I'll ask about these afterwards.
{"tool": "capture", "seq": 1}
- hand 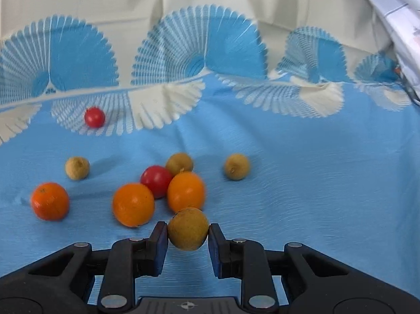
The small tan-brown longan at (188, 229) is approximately two centimetres in width.
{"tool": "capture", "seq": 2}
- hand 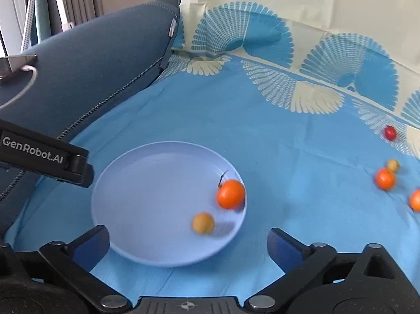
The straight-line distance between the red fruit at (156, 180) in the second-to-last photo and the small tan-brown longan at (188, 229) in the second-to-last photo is ten centimetres.
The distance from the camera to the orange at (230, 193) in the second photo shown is thirty centimetres.
